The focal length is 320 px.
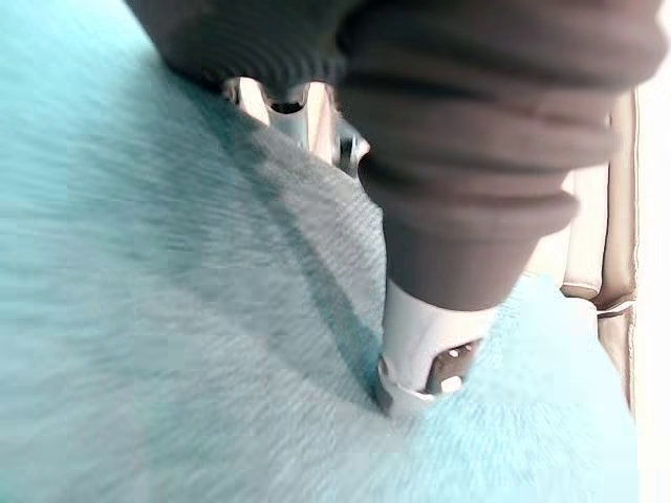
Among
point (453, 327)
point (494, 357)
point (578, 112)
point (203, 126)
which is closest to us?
point (578, 112)

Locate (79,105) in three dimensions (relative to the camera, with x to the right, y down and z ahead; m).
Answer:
(-0.080, -0.047, 0.096)

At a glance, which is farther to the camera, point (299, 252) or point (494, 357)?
point (494, 357)

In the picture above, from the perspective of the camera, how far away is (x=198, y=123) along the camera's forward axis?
0.10 meters

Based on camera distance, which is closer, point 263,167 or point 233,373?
point 233,373

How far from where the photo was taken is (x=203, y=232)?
0.290ft

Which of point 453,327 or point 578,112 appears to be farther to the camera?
point 453,327

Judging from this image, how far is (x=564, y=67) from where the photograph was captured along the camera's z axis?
46mm

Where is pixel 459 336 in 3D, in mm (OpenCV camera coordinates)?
(27, 18, 72)

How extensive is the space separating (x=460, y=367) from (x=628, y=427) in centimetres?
10.4

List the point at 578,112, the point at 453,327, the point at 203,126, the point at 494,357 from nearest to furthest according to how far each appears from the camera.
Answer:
the point at 578,112 → the point at 453,327 → the point at 203,126 → the point at 494,357

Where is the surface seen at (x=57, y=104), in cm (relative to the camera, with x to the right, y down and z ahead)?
(-8.4, -4.6, 9.3)

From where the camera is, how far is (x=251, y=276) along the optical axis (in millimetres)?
96

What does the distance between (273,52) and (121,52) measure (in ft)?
0.21

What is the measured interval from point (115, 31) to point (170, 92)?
0.070 feet

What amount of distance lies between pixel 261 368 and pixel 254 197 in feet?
0.17

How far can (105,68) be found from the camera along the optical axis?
10.1 cm

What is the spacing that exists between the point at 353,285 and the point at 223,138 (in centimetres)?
6.3

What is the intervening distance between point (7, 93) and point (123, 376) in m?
0.09

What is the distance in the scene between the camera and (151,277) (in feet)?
0.24

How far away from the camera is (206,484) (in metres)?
0.08

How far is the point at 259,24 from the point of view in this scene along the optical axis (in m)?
0.06

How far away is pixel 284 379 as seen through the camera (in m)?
0.08
